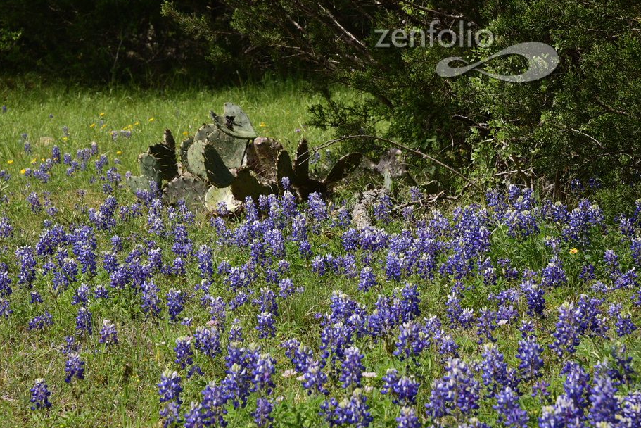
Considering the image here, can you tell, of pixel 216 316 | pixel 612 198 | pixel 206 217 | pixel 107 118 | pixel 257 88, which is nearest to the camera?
pixel 216 316

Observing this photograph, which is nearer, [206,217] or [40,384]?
[40,384]

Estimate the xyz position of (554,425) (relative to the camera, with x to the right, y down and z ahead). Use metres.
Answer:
(0.75, 0.68, 3.99)

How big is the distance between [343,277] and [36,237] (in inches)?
136

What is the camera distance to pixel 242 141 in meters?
11.8

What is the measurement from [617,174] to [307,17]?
4679 millimetres

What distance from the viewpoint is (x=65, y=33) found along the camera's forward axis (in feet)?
84.1

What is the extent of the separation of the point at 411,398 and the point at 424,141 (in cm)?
655

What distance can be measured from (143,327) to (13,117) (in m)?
12.0

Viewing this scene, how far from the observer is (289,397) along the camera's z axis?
532cm

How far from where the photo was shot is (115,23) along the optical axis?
25.4m

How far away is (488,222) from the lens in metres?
8.55

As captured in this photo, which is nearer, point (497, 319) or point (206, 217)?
point (497, 319)

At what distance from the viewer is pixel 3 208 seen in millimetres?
11258

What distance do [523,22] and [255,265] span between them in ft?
7.51

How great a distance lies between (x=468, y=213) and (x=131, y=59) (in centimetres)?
1797

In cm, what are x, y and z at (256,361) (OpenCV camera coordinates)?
(-25, 58, 492)

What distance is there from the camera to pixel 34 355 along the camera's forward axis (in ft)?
21.5

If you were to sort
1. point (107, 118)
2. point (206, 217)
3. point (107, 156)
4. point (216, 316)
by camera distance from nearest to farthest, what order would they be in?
point (216, 316) → point (206, 217) → point (107, 156) → point (107, 118)

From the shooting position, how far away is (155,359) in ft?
21.2

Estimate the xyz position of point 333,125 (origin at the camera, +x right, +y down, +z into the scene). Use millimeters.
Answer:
(120, -837, 11767)

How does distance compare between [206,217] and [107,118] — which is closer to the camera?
[206,217]

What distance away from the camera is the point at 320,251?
8.75m
